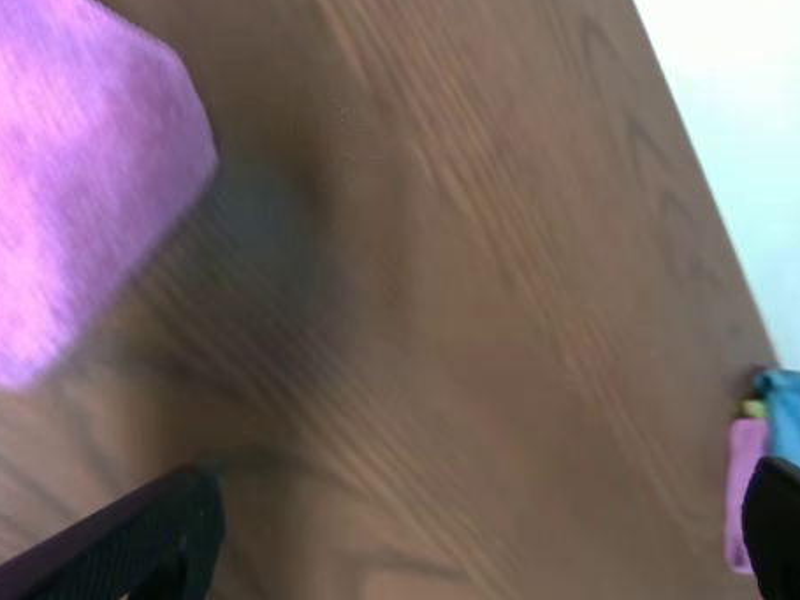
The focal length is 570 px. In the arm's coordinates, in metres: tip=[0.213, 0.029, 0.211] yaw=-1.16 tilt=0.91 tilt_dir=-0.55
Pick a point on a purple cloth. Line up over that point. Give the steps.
Purple cloth: at (64, 159)
Going straight down, the gripper lands at: (101, 364)
Gap right in the picture ≈ -0.029 m
Gap up in the picture ≈ 0.074 m
Picture right, in the arm's axes = (cos(yaw), sin(yaw)) = (cos(-1.16), sin(-1.16)) = (0.399, -0.917)
Picture up, in the arm's axes = (-sin(yaw), cos(yaw)) = (0.917, 0.399)
Move = gap right · picture right + gap up · picture up = -0.029 · (0.399, -0.917) + 0.074 · (0.917, 0.399) = (0.056, 0.056) m
New position = tip + move = (0.213, 0.029) + (0.056, 0.056) = (0.269, 0.085) m
Distance to move = √(0.056² + 0.056²) = 0.079 m
Lined up already (within 0.02 m)? 0.079 ≥ 0.02, so no
